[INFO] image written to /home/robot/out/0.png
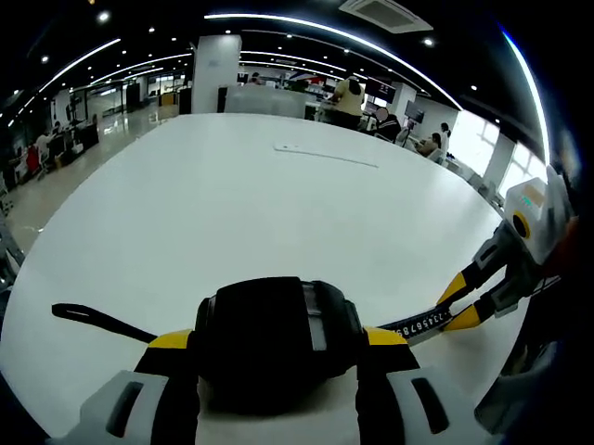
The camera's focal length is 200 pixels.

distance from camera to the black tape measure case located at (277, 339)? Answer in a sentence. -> The depth is 7.1 cm.
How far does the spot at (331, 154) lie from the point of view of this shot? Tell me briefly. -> Roughly 45.8 cm.
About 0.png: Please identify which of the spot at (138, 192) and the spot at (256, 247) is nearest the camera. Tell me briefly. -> The spot at (256, 247), I think.
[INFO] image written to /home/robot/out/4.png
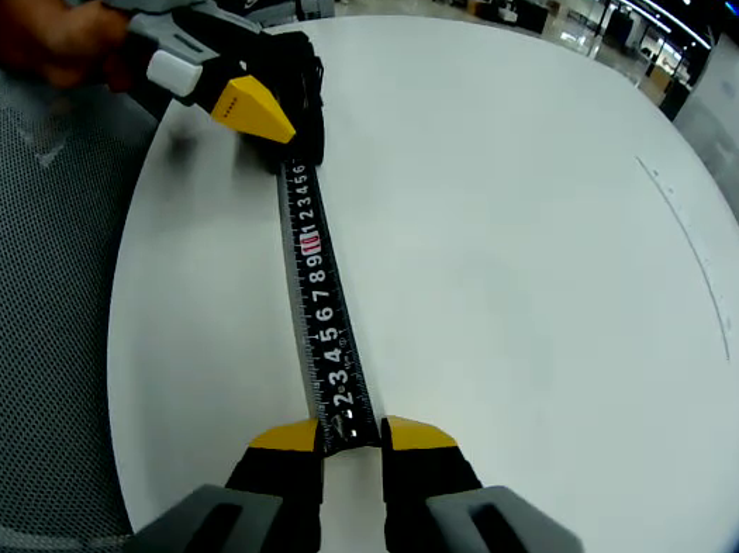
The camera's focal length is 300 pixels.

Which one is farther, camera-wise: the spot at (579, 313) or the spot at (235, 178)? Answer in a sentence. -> I'd go with the spot at (235, 178).
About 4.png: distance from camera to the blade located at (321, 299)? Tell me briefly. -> Maybe 13.3 cm.
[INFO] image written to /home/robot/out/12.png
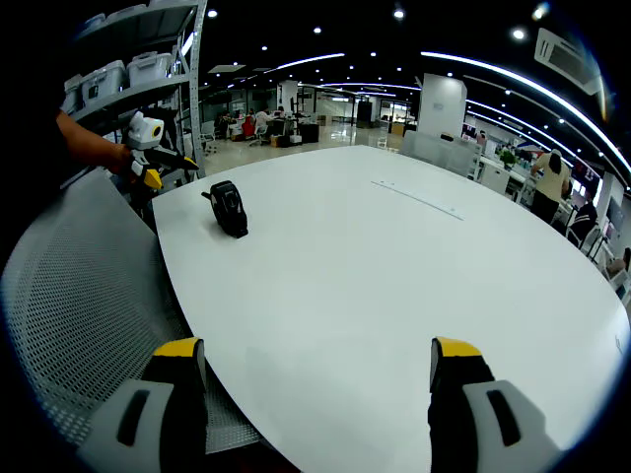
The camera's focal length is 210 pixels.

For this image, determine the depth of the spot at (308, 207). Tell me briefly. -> Estimated at 45.1 cm.
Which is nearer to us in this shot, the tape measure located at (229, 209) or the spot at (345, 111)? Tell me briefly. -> the tape measure located at (229, 209)
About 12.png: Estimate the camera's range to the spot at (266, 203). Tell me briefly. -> About 46.1 cm.
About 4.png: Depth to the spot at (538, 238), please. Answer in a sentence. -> Its depth is about 17.9 cm.
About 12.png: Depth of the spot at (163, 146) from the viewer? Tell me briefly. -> Looks like 84.0 cm.
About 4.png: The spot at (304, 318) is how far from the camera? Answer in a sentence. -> The camera is 12.9 cm from the spot at (304, 318).
